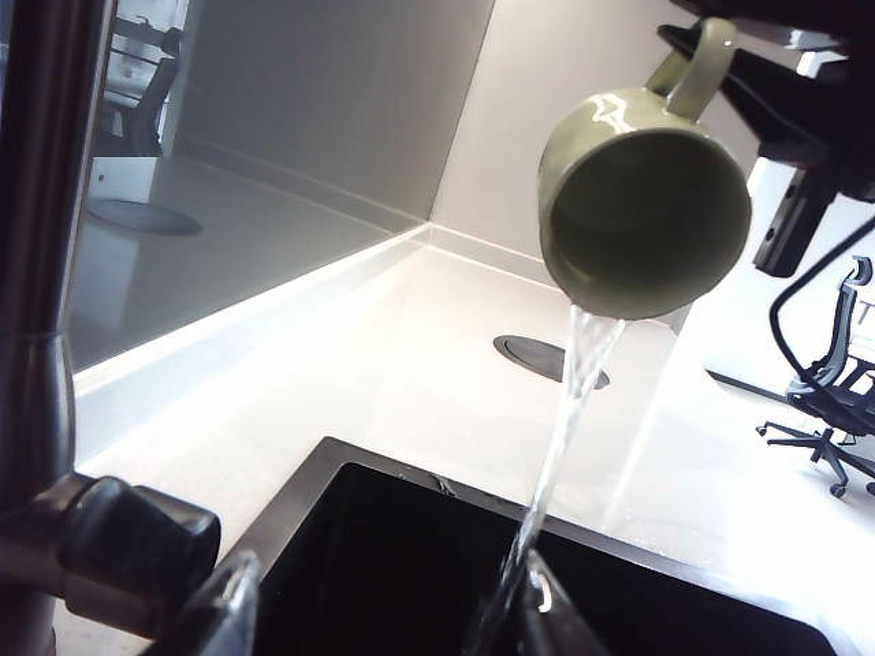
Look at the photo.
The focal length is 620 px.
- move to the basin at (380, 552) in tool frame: Left by 2 in; down by 11 in; forward by 10 in.
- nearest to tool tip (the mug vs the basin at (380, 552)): The mug.
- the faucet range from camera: 6 in.
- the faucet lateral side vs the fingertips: Left.
